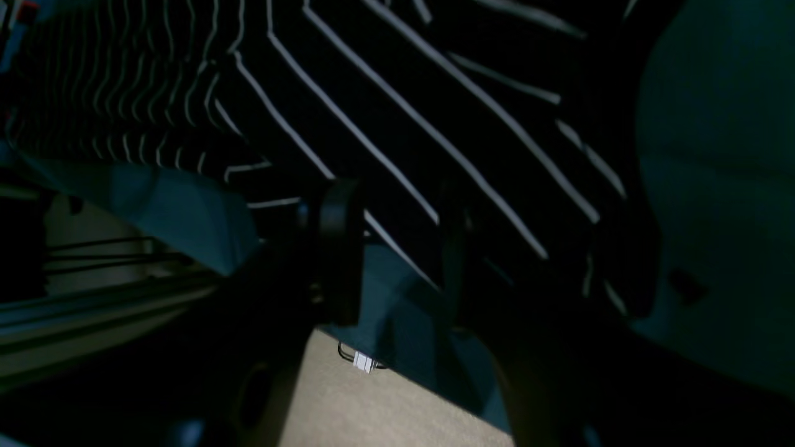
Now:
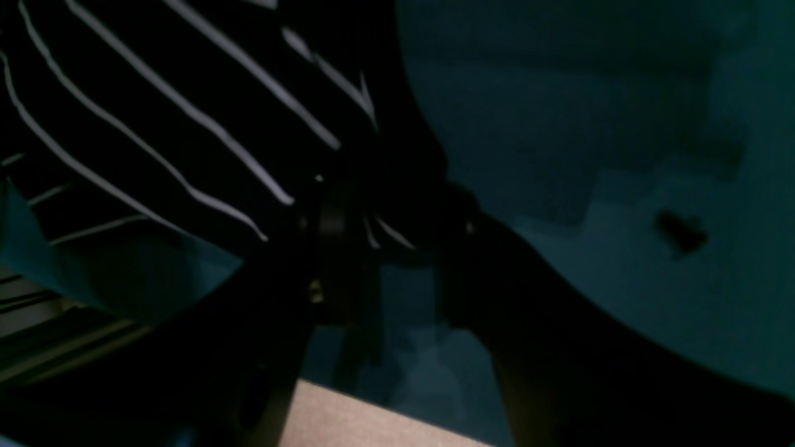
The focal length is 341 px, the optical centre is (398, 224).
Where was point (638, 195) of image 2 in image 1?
[654, 249]
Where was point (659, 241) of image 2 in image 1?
[669, 287]
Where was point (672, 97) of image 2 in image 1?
[689, 178]
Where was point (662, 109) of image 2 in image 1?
[680, 186]
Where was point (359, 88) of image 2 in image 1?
[449, 141]
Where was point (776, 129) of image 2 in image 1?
[772, 214]
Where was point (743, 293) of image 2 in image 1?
[735, 341]
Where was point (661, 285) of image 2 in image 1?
[667, 323]
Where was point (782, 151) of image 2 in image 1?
[775, 231]
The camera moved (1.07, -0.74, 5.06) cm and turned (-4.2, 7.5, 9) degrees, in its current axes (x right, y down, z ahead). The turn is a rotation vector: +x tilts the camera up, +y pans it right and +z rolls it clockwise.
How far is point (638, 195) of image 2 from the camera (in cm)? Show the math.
In image 1: (654, 249)
Lens distortion: small
Corrected for the turn = (654, 249) rotated by (4.2, -7.5, -9) degrees = (589, 189)
Parallax in x = 589 - 638 = -49 px
Pixels from centre = 589 - 398 = 191 px
Depth = (focal length · move right - pixels from centre · move ahead) / parallax = (341 · 1.07 - 191 · 5.06) / (-49) = (364.87 - 966.46) / (-49) = -601.59 / (-49) = 12.3 cm
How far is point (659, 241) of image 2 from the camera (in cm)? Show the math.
In image 1: (669, 287)
Lens distortion: small
Corrected for the turn = (669, 287) rotated by (4.2, -7.5, -9) degrees = (605, 221)
Parallax in x = 605 - 659 = -54 px
Pixels from centre = 605 - 398 = 207 px
Depth = (focal length · move right - pixels from centre · move ahead) / parallax = (341 · 1.07 - 207 · 5.06) / (-54) = (364.87 - 1047.42) / (-54) = -682.55 / (-54) = 12.6 cm
